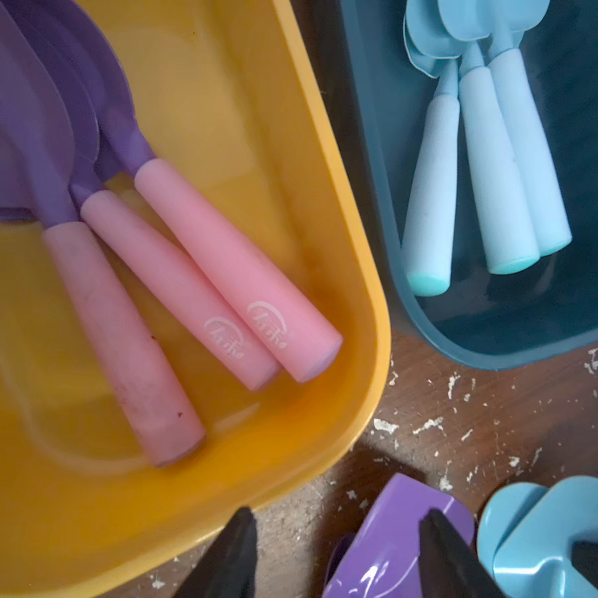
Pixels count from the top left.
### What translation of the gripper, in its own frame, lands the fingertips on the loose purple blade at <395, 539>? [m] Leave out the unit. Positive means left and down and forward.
-0.034, 0.100, 0.050

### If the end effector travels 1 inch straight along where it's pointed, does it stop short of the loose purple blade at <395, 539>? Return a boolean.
True

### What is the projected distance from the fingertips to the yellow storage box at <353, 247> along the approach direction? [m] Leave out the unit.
0.057

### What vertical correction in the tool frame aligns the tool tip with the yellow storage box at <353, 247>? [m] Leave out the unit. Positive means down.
-0.052

